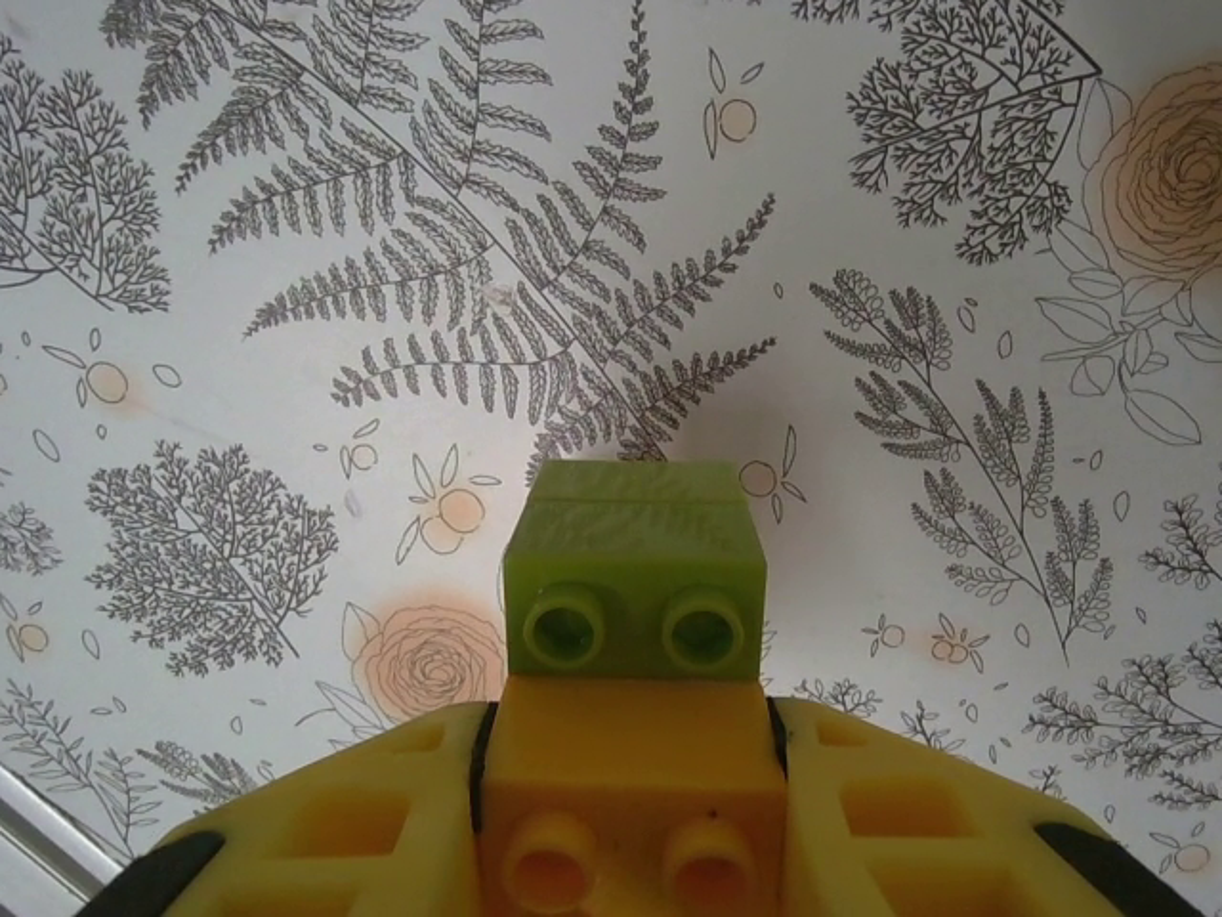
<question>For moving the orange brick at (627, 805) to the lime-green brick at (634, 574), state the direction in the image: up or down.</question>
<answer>Up.</answer>
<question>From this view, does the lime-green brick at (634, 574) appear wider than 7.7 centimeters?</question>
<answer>No.</answer>
